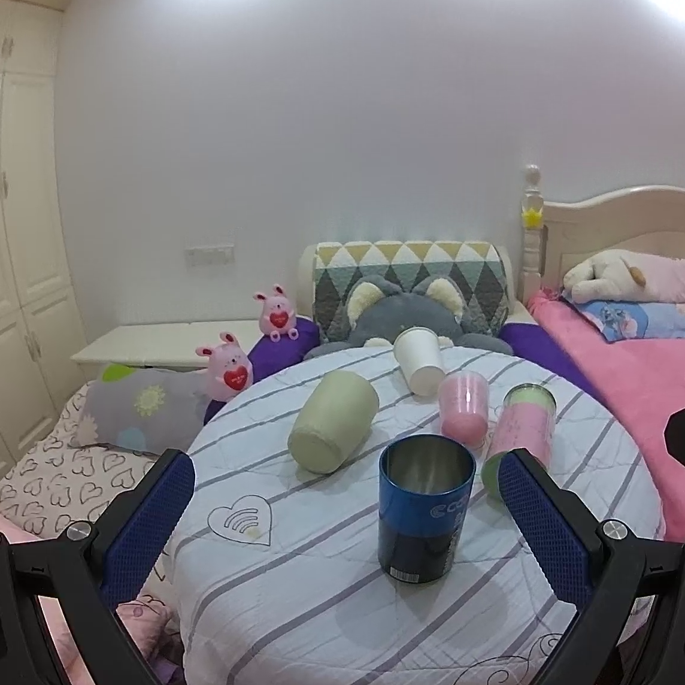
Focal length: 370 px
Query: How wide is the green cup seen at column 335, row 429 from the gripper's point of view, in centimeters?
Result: Close to 7.4 centimeters.
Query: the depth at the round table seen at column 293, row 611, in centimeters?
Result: About 22.1 centimeters from the camera.
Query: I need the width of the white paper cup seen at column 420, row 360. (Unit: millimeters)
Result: Probably around 58 millimeters.
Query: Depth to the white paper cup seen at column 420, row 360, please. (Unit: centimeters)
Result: It's about 48.7 centimeters away.
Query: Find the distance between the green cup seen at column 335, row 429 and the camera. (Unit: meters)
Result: I'd estimate 0.356 meters.
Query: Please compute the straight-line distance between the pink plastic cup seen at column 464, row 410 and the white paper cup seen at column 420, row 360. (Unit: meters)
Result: Just about 0.125 meters.
